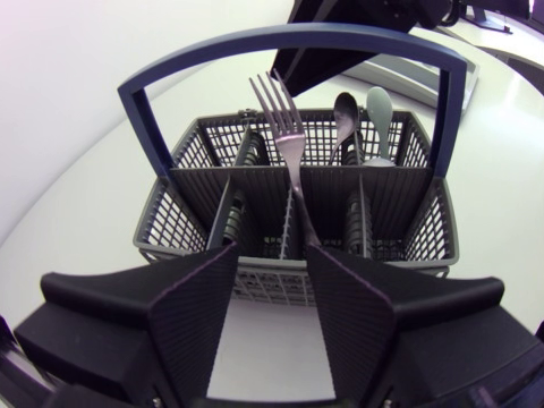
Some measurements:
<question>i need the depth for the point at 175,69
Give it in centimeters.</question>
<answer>12.2 centimeters</answer>
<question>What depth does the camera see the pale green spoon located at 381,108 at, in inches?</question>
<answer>8.0 inches</answer>
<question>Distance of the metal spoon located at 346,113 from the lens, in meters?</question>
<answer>0.205 meters</answer>
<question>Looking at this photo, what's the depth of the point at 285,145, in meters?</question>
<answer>0.163 meters</answer>
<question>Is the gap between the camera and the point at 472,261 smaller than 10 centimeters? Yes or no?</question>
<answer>no</answer>
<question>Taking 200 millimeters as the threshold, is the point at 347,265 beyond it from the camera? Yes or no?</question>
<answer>no</answer>
